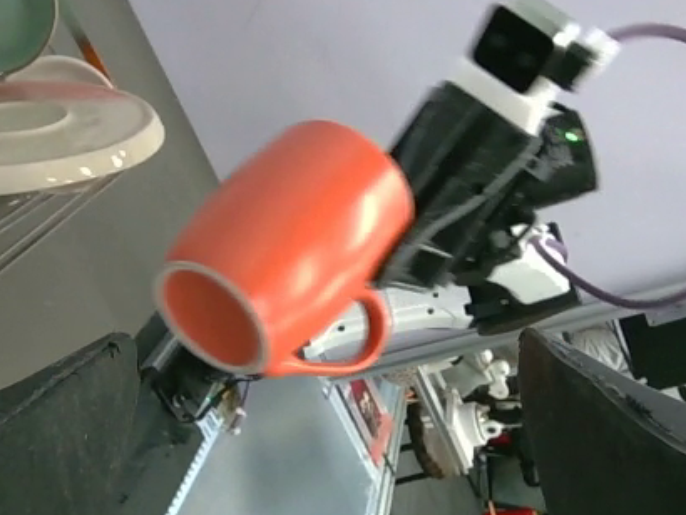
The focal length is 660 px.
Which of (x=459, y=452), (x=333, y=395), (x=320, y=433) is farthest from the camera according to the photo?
(x=459, y=452)

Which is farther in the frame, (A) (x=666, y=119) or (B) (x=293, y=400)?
(B) (x=293, y=400)

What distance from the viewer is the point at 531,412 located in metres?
0.138

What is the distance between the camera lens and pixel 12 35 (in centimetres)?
53.4

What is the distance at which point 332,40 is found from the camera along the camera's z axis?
35.46 inches

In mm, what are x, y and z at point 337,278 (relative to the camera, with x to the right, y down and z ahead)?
(-3, 9, 285)

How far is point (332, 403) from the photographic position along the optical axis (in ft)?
3.731

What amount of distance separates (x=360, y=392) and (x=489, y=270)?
794 millimetres

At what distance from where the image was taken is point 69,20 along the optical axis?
0.580 meters

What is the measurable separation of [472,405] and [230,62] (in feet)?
3.855

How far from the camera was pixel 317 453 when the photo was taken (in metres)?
1.027

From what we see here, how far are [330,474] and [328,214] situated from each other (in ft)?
2.793

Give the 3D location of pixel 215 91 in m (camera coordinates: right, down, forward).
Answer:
(-0.188, -0.244, 0.953)

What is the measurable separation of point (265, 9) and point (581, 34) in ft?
2.076

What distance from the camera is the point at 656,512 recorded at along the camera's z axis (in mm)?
86

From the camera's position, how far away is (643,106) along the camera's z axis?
86.3 centimetres

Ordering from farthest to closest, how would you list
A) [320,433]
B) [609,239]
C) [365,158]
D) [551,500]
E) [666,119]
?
[320,433] > [609,239] > [666,119] > [365,158] > [551,500]

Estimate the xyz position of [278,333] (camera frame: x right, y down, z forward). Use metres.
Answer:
(-0.027, 0.031, 0.269)

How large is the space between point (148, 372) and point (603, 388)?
66.8cm

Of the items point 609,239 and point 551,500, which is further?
point 609,239

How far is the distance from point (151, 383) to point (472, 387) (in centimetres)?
120.1

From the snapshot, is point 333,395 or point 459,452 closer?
point 333,395

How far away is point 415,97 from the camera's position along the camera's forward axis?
91.9cm
